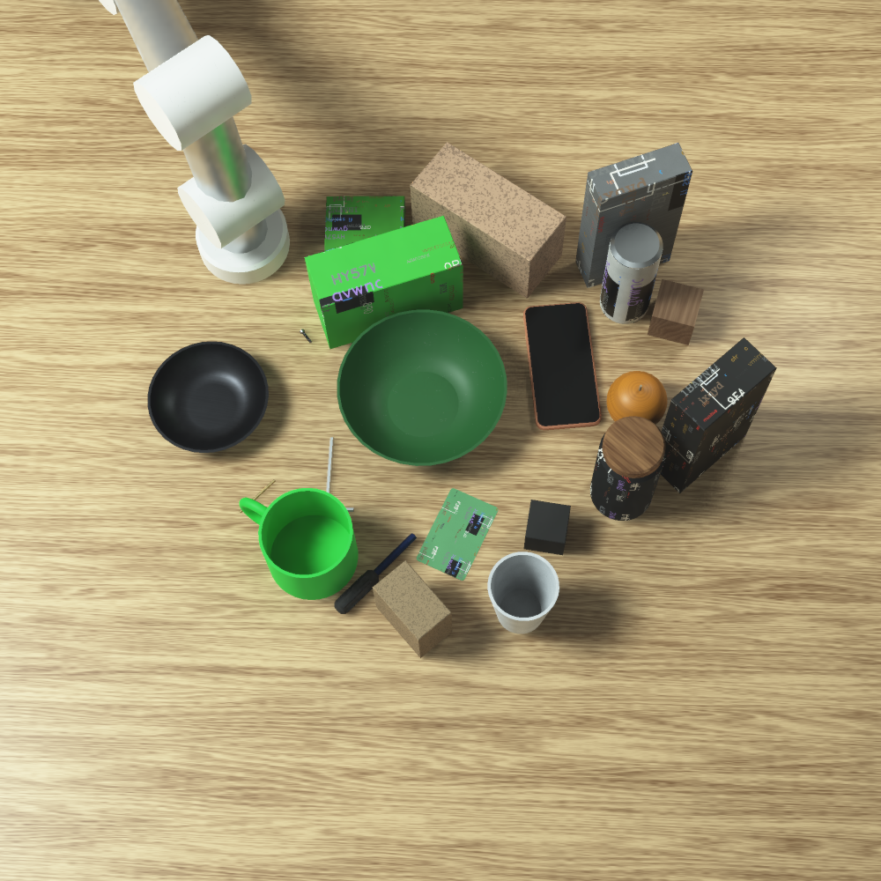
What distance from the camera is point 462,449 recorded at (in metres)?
1.534

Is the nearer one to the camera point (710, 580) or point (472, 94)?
point (710, 580)

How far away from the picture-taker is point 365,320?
1.582 meters

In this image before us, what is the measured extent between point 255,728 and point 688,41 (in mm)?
925

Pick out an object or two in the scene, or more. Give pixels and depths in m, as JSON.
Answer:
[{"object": "jar", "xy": [627, 468], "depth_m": 1.415}, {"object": "phone", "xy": [561, 366], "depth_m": 1.597}]

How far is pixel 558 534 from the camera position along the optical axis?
149.5 centimetres

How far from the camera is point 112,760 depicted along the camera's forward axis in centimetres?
146.0

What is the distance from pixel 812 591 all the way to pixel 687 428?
233 mm

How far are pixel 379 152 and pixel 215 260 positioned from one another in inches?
9.20

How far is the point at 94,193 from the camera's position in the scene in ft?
5.557

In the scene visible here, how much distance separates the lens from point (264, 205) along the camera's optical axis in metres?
1.553

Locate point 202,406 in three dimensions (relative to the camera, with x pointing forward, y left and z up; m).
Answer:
(1.591, 0.251, 0.036)

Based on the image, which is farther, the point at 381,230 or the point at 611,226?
the point at 381,230

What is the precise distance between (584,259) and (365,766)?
57.7 cm

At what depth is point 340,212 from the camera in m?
1.648

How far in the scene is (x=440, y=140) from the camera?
1712mm

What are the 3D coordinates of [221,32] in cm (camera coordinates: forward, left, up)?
(177.1, 25.7, 47.9)

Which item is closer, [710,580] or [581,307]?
[710,580]
